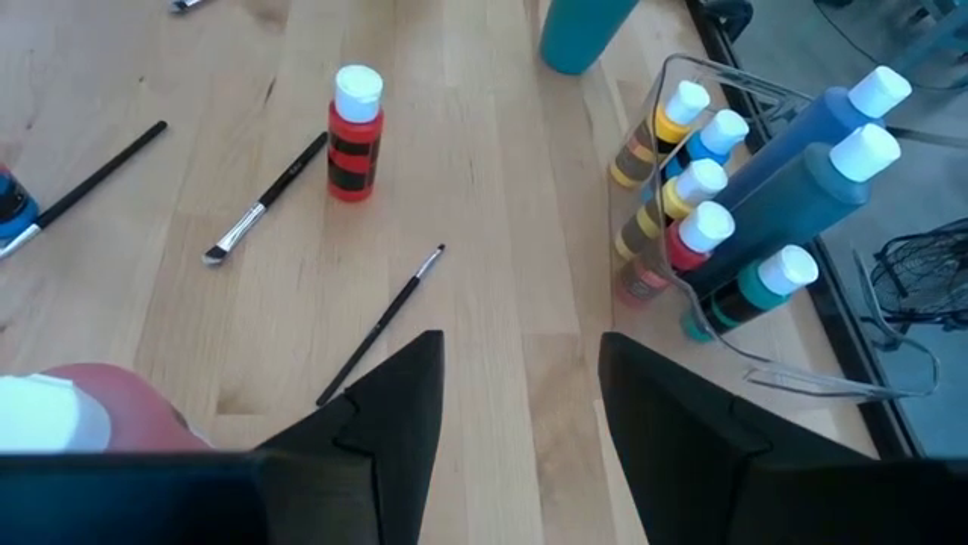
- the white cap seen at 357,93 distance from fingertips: 226 millimetres
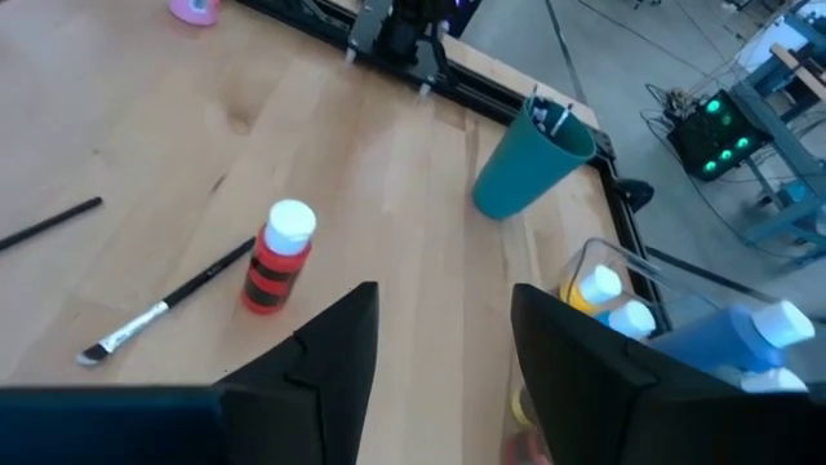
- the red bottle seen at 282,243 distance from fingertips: 160 millimetres
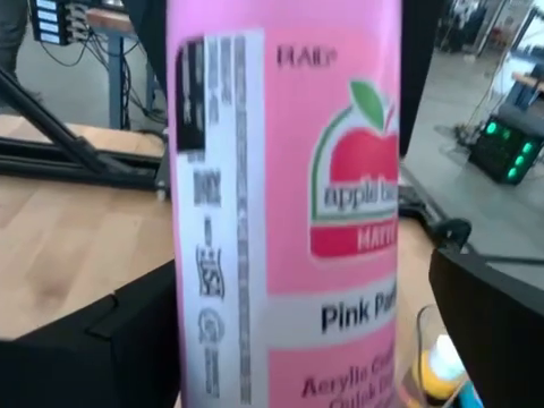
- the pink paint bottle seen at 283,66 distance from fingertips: 65 millimetres
